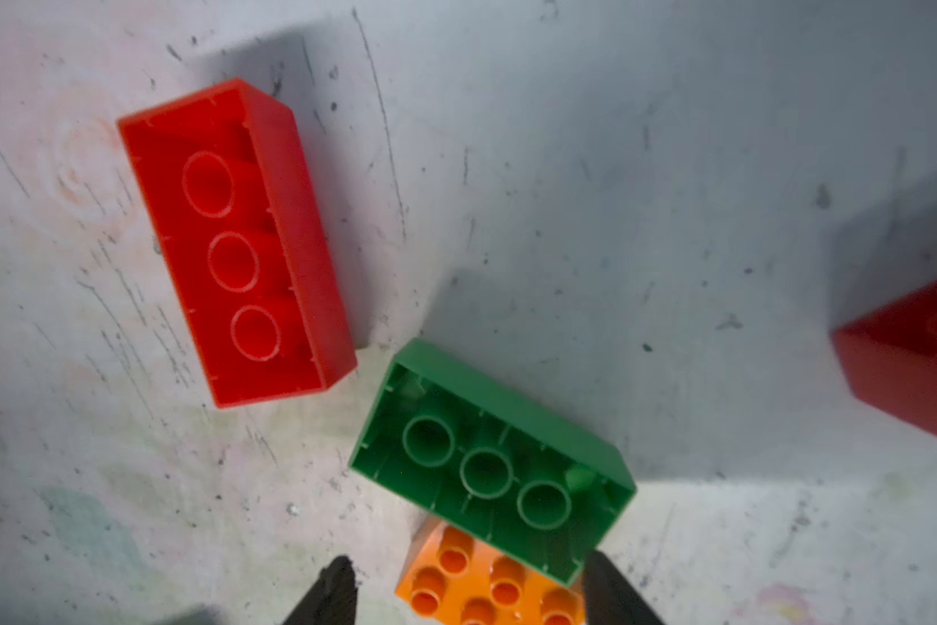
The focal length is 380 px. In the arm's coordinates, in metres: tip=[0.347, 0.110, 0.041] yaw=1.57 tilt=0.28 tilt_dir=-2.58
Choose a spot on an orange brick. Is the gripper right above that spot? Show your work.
Orange brick: pixel (512, 612)
Going straight down, the gripper lands at: (465, 553)
Gap right in the image ≈ 0.013 m
Gap up in the image ≈ -0.020 m
Image right, in the arm's axes = (cos(yaw), sin(yaw)) = (cos(1.57), sin(1.57)) = (0.001, 1.000)
Image up, in the arm's axes = (-sin(yaw), cos(yaw)) = (-1.000, 0.001)
Move = gap right * image right + gap up * image up = 0.013 * (0.001, 1.000) + (-0.020) * (-1.000, 0.001) = (0.020, 0.013) m
New position = tip + move = (0.347, 0.110) + (0.020, 0.013) = (0.367, 0.123) m
Distance to move = sqrt(0.020^2 + 0.013^2) = 0.024 m
Lined up (within 0.02 m)? 0.024 >= 0.02, so no
